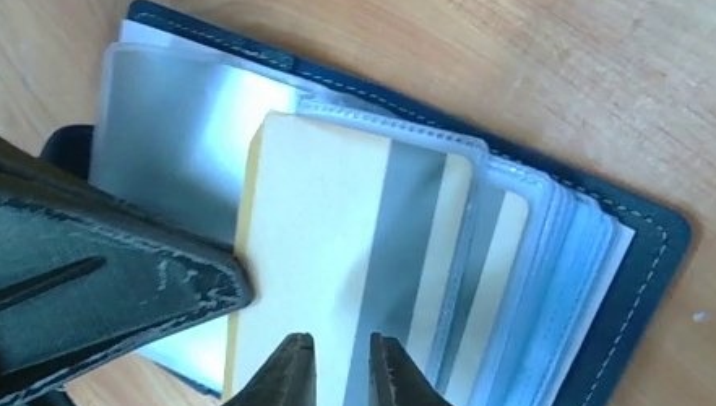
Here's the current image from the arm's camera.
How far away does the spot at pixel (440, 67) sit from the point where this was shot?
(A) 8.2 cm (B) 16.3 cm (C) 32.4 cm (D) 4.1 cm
B
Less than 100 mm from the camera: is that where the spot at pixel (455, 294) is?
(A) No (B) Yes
A
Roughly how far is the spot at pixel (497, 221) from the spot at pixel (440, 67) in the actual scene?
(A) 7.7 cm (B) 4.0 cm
B
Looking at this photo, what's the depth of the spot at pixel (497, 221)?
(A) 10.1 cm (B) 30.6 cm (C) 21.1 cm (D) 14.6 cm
D
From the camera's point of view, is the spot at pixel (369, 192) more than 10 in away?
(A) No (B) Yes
A
